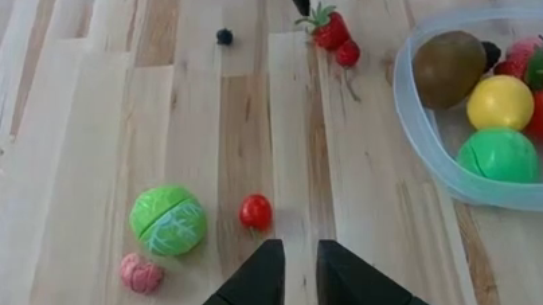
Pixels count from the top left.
If someone pokes the left side of the kiwi from the camera's perspective, does it slide farther or closer with respect to the strawberry located at 328,32? Farther
If this photo were flipped upside down, would the strawberry located at 328,32 appear below the lemon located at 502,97? Yes
After a horizontal mirror of the image, is the strawberry located at 328,32 found to the left or right of the lemon? Right
If an object at the centre and the kiwi were listed from right to left, would the kiwi be listed before or after the centre object? Before
